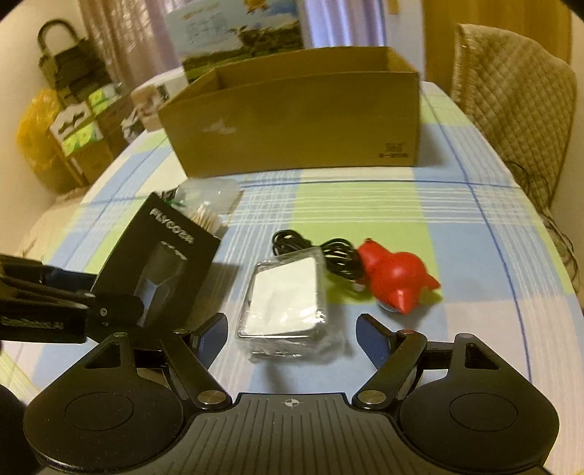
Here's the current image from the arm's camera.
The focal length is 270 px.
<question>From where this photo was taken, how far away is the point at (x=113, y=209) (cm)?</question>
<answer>40.4 cm</answer>
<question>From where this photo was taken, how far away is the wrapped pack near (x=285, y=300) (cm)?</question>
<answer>18.9 cm</answer>
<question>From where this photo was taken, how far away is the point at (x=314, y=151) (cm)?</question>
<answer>32.9 cm</answer>
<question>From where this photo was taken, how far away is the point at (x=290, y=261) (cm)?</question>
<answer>20.9 cm</answer>
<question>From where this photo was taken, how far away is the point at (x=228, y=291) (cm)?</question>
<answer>24.9 cm</answer>
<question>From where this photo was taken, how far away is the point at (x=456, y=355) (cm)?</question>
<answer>6.9 cm</answer>
